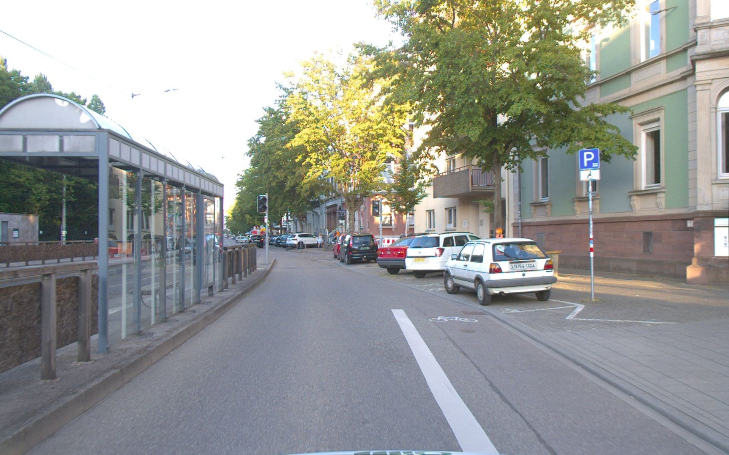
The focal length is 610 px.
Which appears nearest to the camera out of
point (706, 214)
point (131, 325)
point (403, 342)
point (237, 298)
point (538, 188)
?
point (403, 342)

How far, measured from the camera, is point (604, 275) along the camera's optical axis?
19.1m

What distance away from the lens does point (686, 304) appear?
1230 centimetres

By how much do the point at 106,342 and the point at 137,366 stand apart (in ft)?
2.39

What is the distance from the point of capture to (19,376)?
6.13 metres

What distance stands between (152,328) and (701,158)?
1409 centimetres

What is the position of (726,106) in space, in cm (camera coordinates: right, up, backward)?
(1014, 318, -1746)

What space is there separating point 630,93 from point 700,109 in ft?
13.7

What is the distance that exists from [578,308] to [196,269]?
25.7 ft

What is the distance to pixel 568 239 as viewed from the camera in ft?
77.8

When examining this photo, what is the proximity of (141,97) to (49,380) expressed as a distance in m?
14.3

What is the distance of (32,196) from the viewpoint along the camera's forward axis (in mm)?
51498

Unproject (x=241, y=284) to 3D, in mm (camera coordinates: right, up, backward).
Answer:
(-3752, -1675, -17862)

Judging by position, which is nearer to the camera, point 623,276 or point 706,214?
point 706,214

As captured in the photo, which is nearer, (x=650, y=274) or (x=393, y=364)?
(x=393, y=364)

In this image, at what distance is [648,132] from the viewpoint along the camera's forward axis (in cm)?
2013

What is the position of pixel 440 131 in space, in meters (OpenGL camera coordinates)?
(2.56, 3.22, -22.39)

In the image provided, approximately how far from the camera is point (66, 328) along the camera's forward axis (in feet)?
20.7

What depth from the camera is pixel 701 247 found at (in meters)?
16.0

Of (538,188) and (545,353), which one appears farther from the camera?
(538,188)

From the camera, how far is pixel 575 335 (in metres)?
9.40

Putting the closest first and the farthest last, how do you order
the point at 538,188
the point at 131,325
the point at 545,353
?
the point at 545,353 → the point at 131,325 → the point at 538,188

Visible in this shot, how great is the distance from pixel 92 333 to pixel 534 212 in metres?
22.1
